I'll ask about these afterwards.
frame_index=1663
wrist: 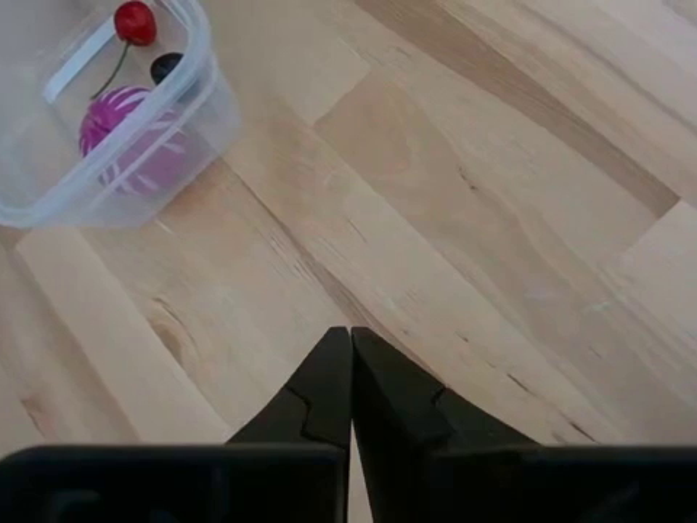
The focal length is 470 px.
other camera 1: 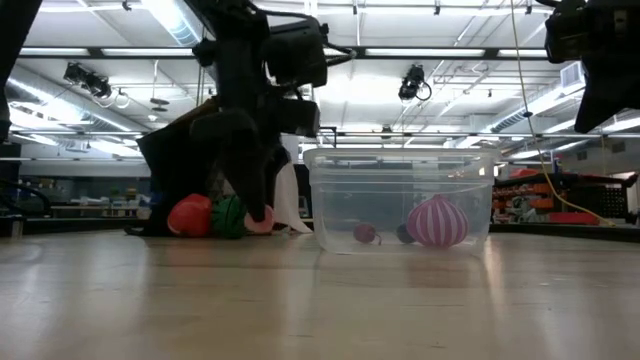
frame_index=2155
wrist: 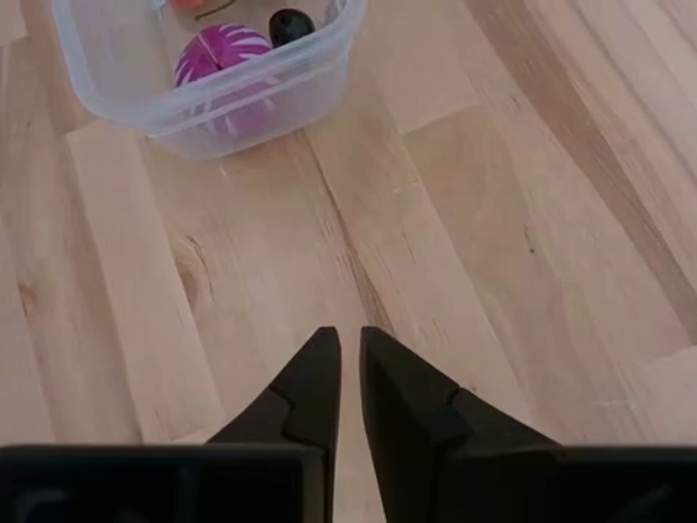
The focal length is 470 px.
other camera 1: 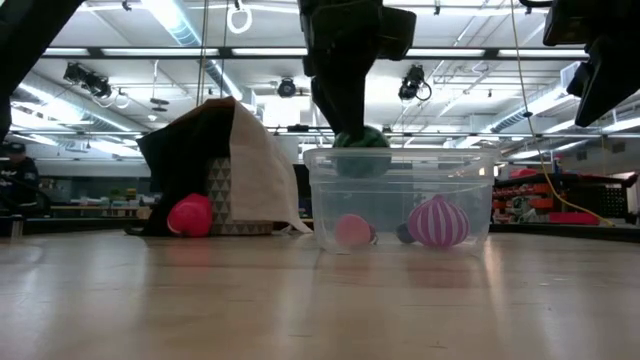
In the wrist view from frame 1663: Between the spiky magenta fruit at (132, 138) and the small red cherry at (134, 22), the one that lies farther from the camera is the small red cherry.
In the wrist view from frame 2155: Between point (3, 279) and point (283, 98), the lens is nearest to point (283, 98).
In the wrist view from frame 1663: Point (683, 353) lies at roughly twenty-two centimetres from the camera.
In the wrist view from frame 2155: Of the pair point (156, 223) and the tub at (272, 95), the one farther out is point (156, 223).
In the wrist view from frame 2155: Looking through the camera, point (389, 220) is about twenty-five centimetres away.
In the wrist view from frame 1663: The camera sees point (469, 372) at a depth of twenty-three centimetres.
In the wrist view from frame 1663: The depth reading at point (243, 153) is twenty-six centimetres.
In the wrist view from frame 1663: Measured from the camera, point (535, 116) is twenty-four centimetres away.
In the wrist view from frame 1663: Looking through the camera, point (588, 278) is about twenty-three centimetres away.
